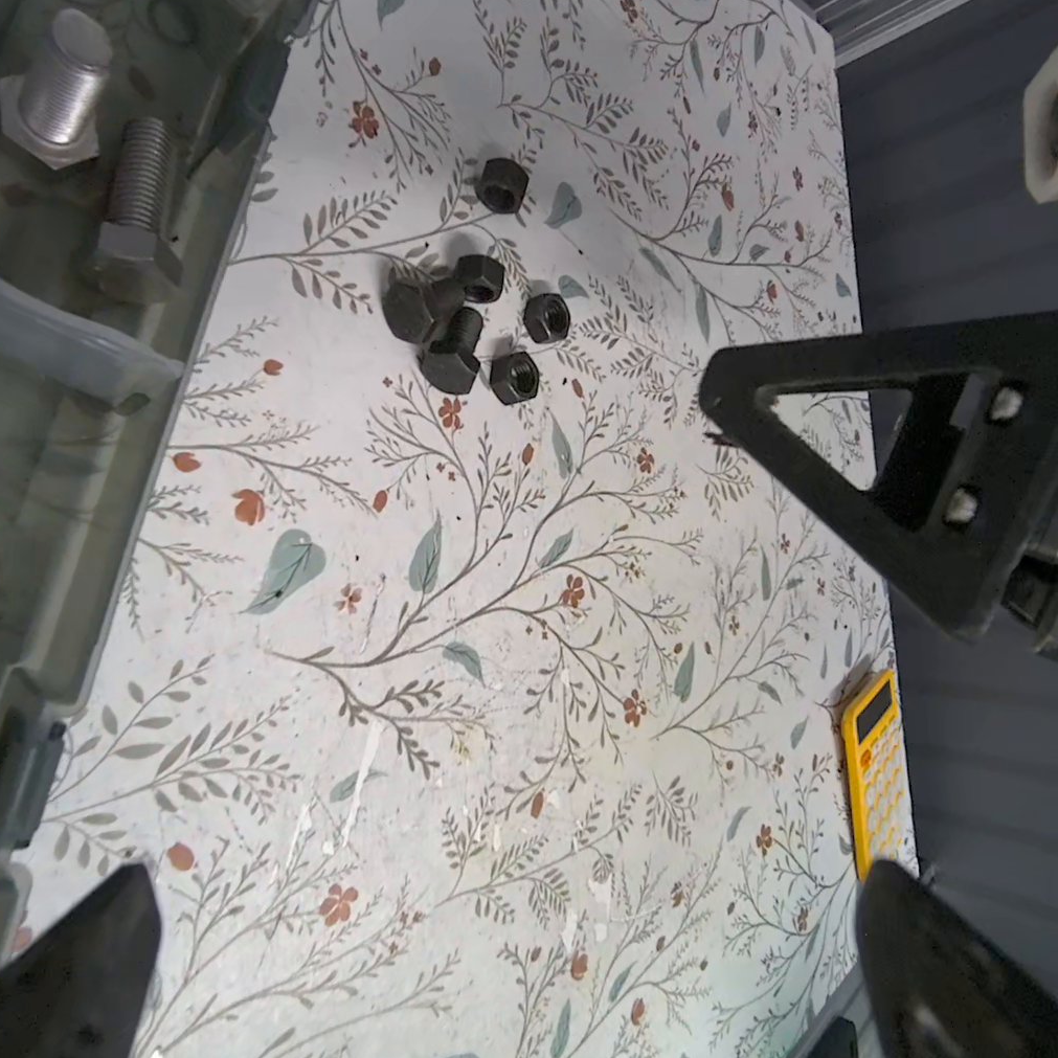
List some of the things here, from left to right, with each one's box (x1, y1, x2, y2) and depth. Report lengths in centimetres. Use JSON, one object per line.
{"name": "black nut", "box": [382, 274, 466, 345], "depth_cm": 27.3}
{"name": "black bolt", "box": [421, 307, 483, 396], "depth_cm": 28.5}
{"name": "black nut", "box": [449, 253, 505, 303], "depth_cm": 29.4}
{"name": "black nut", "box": [477, 158, 530, 215], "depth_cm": 31.0}
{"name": "black nut", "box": [488, 352, 540, 405], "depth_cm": 32.8}
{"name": "black nut", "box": [523, 292, 571, 343], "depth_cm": 34.3}
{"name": "yellow calculator", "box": [835, 670, 916, 878], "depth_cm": 54.7}

